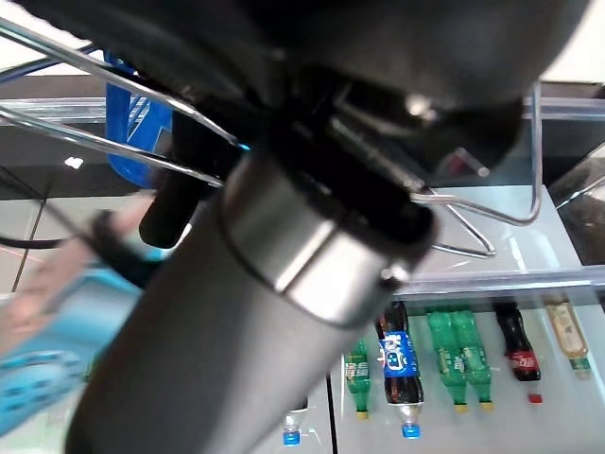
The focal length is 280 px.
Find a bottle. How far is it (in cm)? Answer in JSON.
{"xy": [402, 380], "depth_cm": 47.9}
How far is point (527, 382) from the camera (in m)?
0.687
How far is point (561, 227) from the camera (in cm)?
85.2
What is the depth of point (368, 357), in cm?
69.5
